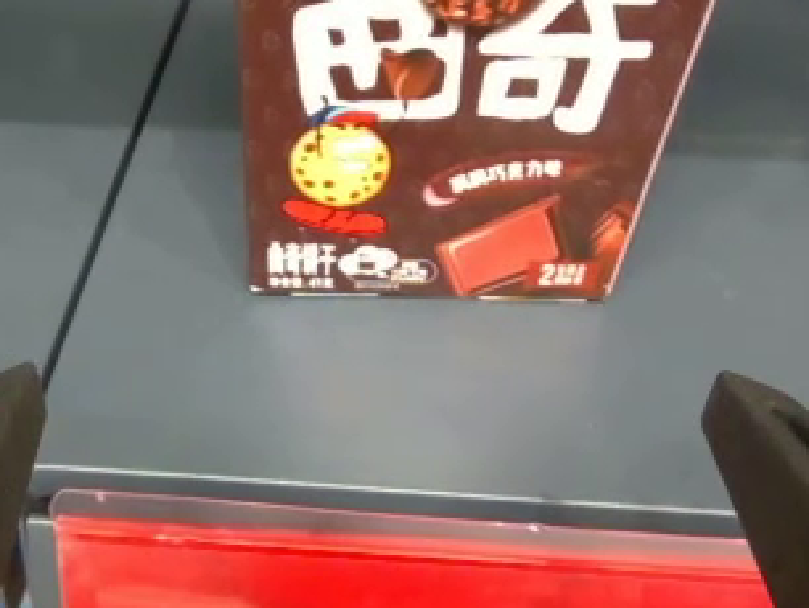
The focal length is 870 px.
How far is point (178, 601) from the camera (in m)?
0.183
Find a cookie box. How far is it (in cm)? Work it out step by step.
Position in the image: (456, 120)
Edge pixels: (244, 124), (672, 124)
Apparent span = 672 - 244 = 428 px
True span ≈ 8.8 cm
Depth = focal length × true span / apparent span = 870 × 8.8 / 428 = 17.9 cm
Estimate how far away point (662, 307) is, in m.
0.216
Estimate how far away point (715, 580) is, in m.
0.171
